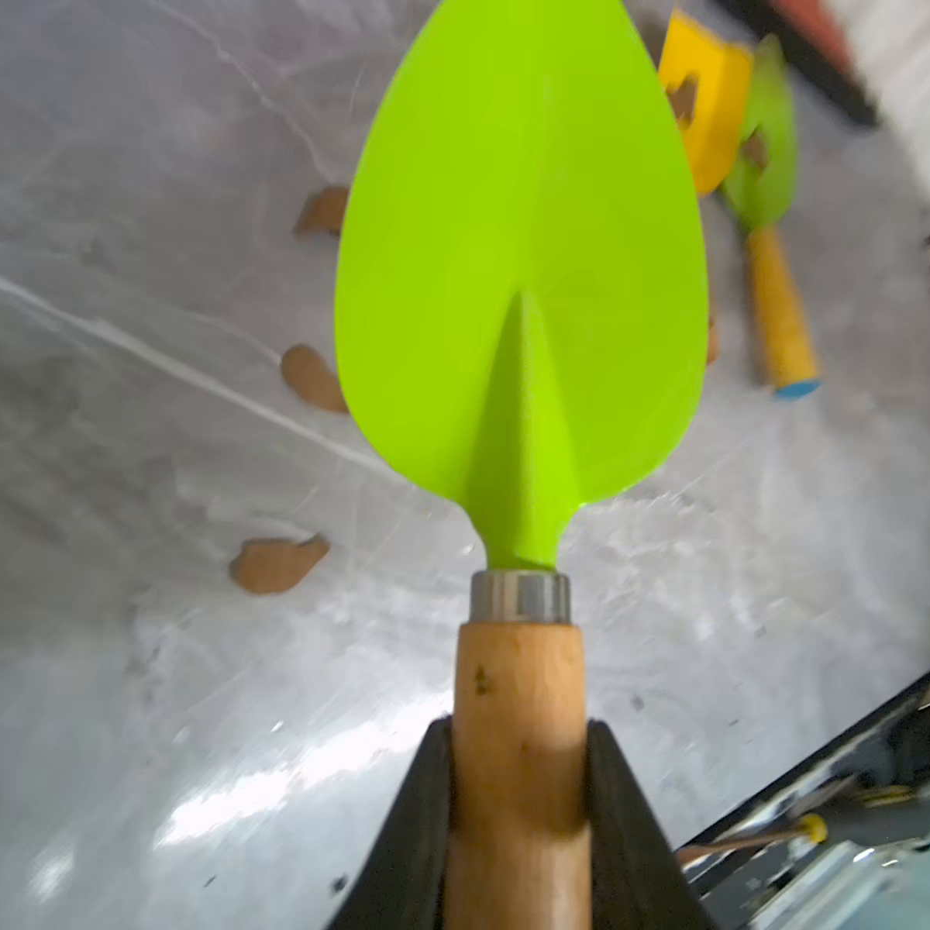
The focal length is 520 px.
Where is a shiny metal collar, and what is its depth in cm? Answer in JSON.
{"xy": [520, 594], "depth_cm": 8.4}
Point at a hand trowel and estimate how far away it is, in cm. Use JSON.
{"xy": [524, 242], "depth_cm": 9.6}
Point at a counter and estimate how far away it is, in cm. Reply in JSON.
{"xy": [16, 645], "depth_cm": 15.8}
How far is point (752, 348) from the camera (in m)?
0.33
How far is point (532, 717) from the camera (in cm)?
7.6
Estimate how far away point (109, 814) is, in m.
0.17
